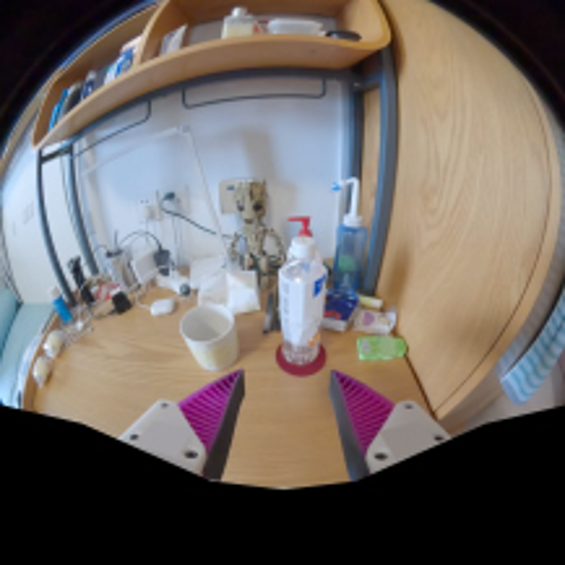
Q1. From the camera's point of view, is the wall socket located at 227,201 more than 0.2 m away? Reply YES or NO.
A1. YES

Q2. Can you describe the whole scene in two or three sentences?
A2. A wooden desk stands against a pale wall, with a shelf above it and a large wooden panel on the right. On the desk are a cup, bottles, a small figure, cables and other small items. Two gripper fingers reach in from the bottom of the view.

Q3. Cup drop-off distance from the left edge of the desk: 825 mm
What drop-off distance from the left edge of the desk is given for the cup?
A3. 825 mm

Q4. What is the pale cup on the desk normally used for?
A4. It is normally used for holding drinks.

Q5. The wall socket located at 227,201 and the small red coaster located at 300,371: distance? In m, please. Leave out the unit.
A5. 0.41

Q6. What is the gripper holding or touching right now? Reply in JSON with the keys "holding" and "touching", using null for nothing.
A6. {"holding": null, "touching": null}

